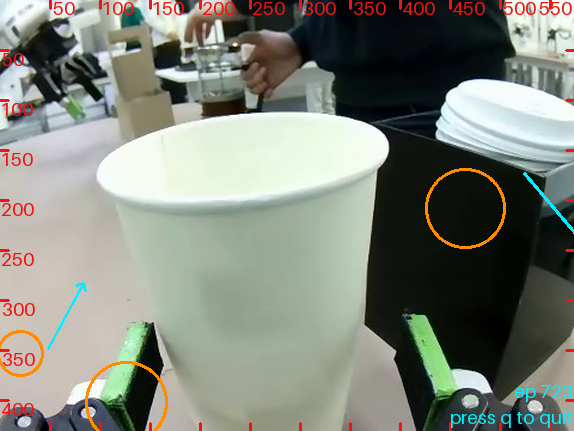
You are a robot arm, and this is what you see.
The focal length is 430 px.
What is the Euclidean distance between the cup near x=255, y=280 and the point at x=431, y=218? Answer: 14.3 cm
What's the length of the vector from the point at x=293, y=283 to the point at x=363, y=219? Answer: 2.4 cm
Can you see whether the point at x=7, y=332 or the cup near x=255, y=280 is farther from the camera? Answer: the point at x=7, y=332
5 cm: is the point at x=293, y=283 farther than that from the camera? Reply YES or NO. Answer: YES
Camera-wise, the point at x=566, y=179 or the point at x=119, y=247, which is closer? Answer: the point at x=566, y=179
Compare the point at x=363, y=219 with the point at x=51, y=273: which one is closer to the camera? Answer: the point at x=363, y=219
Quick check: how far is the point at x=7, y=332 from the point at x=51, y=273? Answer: 9.3 cm
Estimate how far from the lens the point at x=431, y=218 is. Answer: 21.5 cm
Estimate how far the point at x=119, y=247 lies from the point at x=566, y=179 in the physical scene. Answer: 39.9 cm
